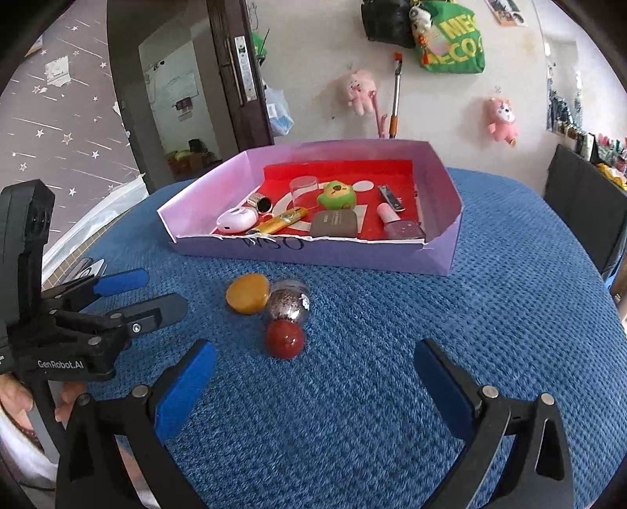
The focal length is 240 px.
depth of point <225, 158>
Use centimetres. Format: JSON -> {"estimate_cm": 145.3}
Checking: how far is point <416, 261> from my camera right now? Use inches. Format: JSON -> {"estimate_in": 7.2}
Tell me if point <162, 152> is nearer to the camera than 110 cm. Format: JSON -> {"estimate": false}
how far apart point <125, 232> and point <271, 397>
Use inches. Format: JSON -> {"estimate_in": 19.8}
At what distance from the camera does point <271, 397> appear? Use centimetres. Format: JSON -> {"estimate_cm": 13.6}
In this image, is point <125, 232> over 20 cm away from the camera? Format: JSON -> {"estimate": true}
